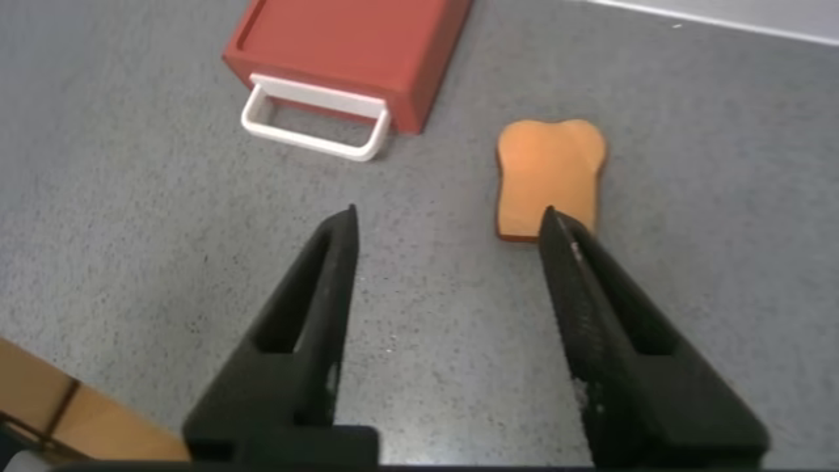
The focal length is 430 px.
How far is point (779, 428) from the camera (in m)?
0.313
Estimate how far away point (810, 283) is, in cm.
33.7
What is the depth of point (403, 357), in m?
0.374
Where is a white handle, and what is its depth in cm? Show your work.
Position in the image: (307, 93)
Endpoints: (309, 148), (322, 87)
Span in the image = √((322 − 309)² + (148 − 87)²) = 62 px
Actual span ≈ 5.9 cm
Distance from the camera = focal length × actual span ÷ span in the image = 430 × 5.9 ÷ 62 = 40.9 cm
